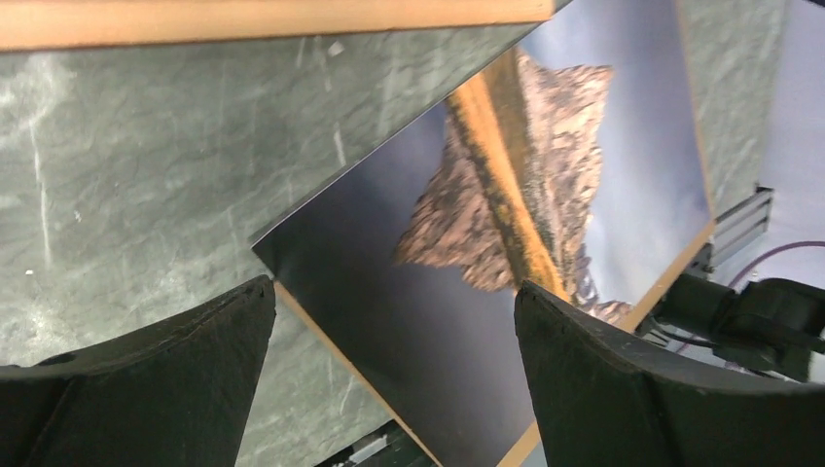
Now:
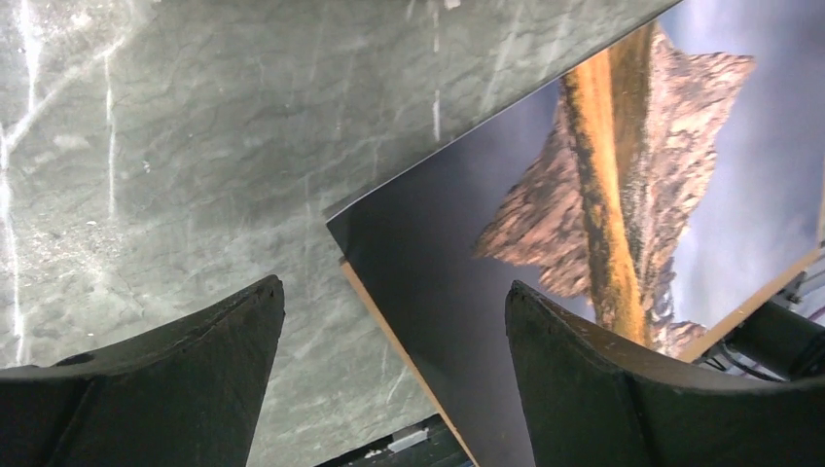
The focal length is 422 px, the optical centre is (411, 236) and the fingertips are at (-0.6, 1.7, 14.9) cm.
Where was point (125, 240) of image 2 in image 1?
[64, 285]
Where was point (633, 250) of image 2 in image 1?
[546, 241]
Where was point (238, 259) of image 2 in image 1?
[175, 290]
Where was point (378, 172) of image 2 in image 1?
[294, 198]
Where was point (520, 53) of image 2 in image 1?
[405, 83]
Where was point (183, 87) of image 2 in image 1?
[104, 143]
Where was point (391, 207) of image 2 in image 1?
[310, 227]
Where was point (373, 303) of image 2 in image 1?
[308, 317]
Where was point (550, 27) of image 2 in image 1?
[426, 60]
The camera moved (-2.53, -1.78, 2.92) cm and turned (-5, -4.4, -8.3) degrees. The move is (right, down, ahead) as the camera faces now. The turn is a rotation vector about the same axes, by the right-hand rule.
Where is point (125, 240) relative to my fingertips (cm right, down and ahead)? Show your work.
Same point in image 1: (64, 285)
Lens distortion: small
Corrected for the turn = (64, 285) rotated by (5, 4.4, 8.3) degrees = (115, 201)
Shift in y = 201 - 240 = -39 px
Pixels from centre = 201 - 236 = -35 px
Depth = (focal length * move down - pixels from centre * move ahead) / shift = (422 * (-1.78) - (-35) * 2.92) / (-39) = (-751.16 - (-102.2)) / (-39) = -648.96 / (-39) = 16.6 cm
Right of the camera ~ -11.4 cm
Down from the camera ~ 0.2 cm
From the fingertips = (right, down, depth) - fingertips = (-11.4, 0.2, 16.6) - (-0.6, 1.7, 14.9) = (-10.8, -1.5, 1.7) cm
Would the fingertips close on that exact spot? no
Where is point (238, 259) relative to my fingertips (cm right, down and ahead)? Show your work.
Same point in image 1: (175, 290)
Lens distortion: small
Corrected for the turn = (175, 290) rotated by (5, 4.4, 8.3) degrees = (214, 221)
Shift in y = 221 - 259 = -38 px
Pixels from centre = 221 - 236 = -15 px
Depth = (focal length * move down - pixels from centre * move ahead) / shift = (422 * (-1.78) - (-15) * 2.92) / (-38) = (-751.16 - (-43.8)) / (-38) = -707.36 / (-38) = 18.6 cm
Right of the camera = (x - centre x) * depth / focal length = (238 - 411) * 18.6 / 422 = -7.6 cm
Down from the camera = (y - centre y) * depth / focal length = (259 - 236) * 18.6 / 422 = 1.0 cm
From the fingertips = (right, down, depth) - fingertips = (-7.6, 1.0, 18.6) - (-0.6, 1.7, 14.9) = (-7.0, -0.7, 3.7) cm
Would the fingertips close on that exact spot? no
